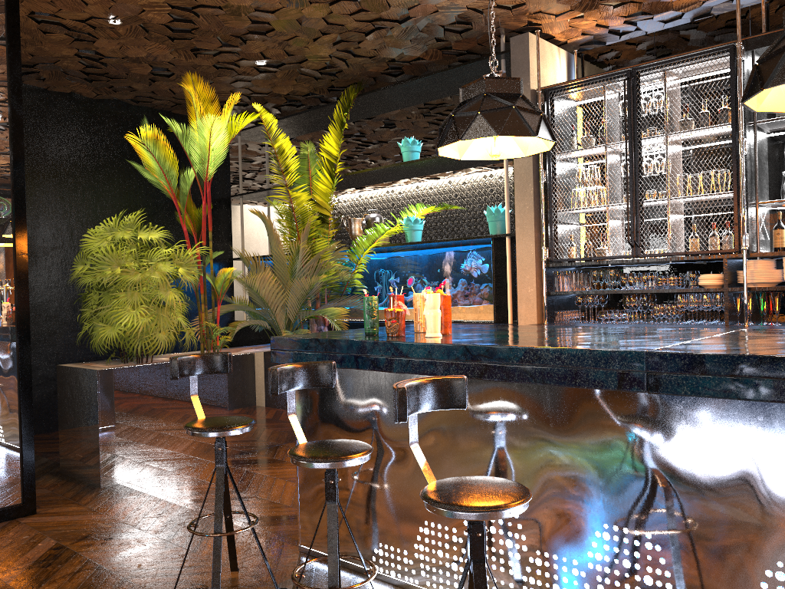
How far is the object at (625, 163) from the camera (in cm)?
554.8
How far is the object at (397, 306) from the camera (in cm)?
355.3
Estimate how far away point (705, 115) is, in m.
5.173
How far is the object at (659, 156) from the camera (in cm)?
536.6
